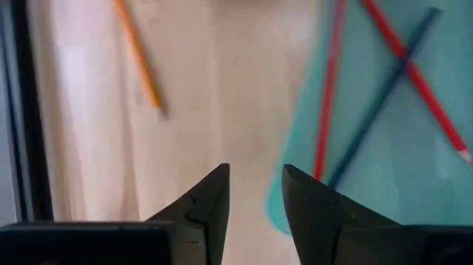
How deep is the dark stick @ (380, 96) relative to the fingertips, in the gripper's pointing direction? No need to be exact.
10 centimeters
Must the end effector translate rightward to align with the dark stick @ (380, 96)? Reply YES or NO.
YES
